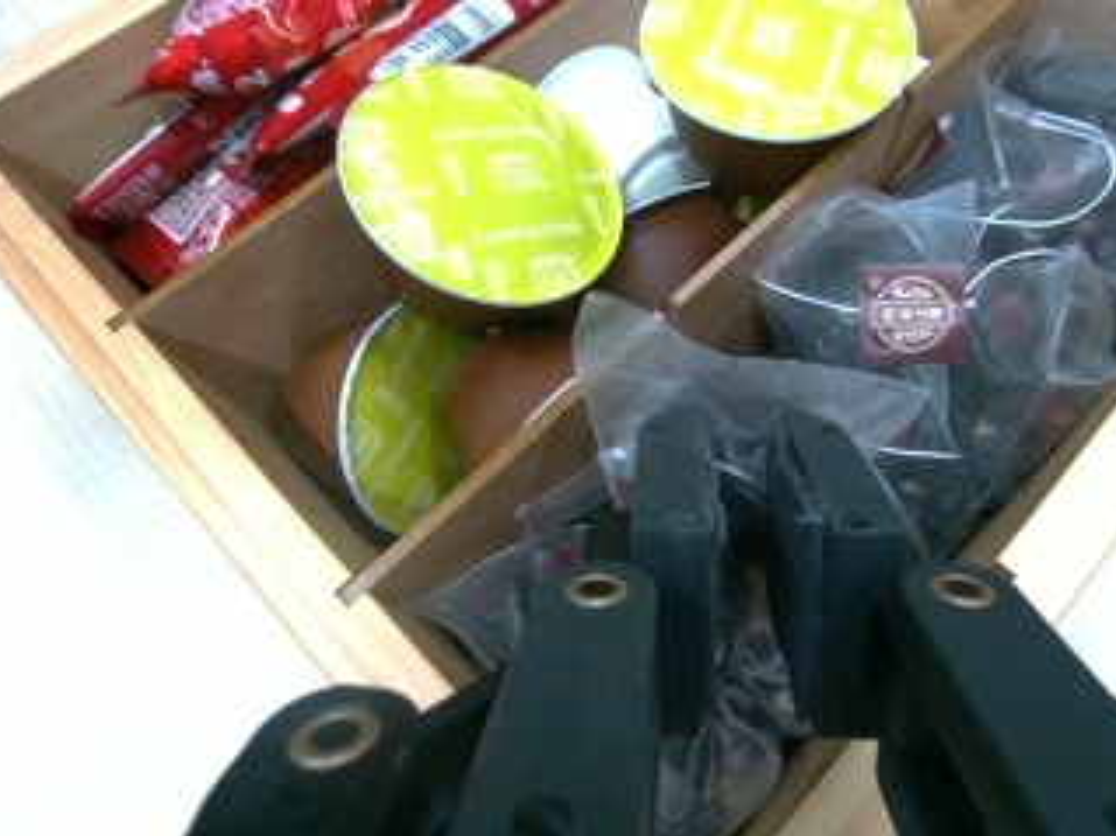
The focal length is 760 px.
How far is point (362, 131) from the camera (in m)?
0.13
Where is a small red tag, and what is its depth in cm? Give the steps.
Location: (911, 292)
Edge pixels: (862, 313), (963, 313)
Size in pixels = 963 - 862 = 101 px
True size ≈ 2.0 cm
Distance = focal length · true size / size in pixels = 760 · 2.0 / 101 = 15.0 cm
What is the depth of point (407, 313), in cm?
15.9
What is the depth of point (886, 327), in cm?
15.0
